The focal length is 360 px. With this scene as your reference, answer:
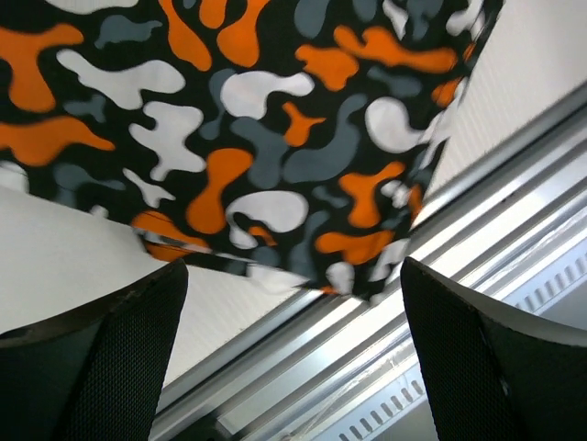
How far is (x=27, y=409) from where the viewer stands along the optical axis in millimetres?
64

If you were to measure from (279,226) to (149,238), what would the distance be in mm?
84

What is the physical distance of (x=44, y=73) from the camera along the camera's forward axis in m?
0.190

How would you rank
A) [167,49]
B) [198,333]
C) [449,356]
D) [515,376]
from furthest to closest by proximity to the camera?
[198,333]
[167,49]
[449,356]
[515,376]

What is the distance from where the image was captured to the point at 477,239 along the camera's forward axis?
290 mm

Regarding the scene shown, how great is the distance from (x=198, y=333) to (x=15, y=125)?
0.556ft

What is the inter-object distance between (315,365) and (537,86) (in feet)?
0.911

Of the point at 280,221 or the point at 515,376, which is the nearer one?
the point at 515,376

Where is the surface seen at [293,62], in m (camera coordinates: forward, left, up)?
(0.212, 0.000, 0.096)

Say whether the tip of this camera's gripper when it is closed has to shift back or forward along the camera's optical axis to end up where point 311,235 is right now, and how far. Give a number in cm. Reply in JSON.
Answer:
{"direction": "forward", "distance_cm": 10.2}

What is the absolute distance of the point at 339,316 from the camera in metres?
0.282

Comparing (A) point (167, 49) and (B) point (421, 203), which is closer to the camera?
(A) point (167, 49)

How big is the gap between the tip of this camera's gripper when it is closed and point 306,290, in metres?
0.128

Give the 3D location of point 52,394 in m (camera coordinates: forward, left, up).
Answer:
(0.069, 0.047, -0.033)

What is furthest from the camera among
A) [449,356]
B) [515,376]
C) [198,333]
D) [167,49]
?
[198,333]

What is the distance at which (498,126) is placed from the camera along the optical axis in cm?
27.1

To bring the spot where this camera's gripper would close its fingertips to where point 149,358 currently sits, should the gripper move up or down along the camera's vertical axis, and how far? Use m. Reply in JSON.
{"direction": "down", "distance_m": 0.025}

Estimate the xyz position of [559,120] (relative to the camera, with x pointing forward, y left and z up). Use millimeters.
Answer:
(283, -214, 83)

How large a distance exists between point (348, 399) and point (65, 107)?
292mm

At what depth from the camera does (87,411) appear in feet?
0.263

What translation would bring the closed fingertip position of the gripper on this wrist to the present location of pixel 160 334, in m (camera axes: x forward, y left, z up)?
(-0.028, 0.044, -0.020)

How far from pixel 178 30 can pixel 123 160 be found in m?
0.080

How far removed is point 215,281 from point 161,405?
0.371 feet

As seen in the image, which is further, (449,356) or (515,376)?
(449,356)

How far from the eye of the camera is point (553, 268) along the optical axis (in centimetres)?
31.1

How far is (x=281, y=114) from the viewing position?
0.721ft

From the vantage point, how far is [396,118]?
234 mm
